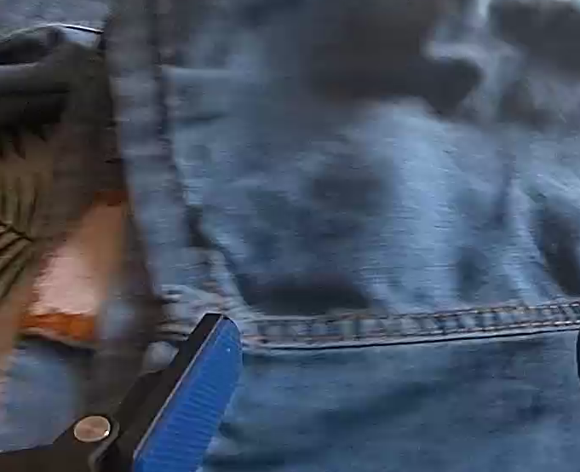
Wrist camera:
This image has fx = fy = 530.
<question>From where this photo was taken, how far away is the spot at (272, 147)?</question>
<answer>0.171 m</answer>
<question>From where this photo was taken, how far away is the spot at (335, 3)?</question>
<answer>0.173 m</answer>
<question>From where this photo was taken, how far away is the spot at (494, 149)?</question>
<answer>0.188 m</answer>
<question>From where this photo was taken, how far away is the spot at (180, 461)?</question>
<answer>0.086 m</answer>
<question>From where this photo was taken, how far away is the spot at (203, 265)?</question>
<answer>0.151 m</answer>
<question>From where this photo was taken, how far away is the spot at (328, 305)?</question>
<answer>0.145 m</answer>
